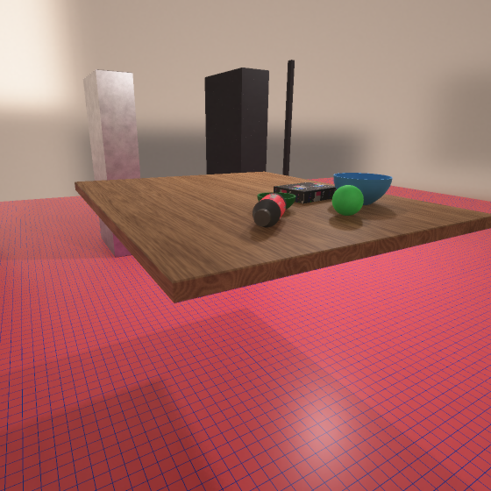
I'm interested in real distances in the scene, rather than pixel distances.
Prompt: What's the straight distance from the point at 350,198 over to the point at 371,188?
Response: roughly 13.8 centimeters

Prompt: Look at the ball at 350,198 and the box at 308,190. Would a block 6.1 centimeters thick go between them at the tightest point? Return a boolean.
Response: true

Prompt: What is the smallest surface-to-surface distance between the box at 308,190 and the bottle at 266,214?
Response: roughly 17.2 centimeters

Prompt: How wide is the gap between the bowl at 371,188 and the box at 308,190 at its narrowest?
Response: roughly 1.6 centimeters

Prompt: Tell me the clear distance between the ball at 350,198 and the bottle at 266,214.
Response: roughly 10.9 centimeters

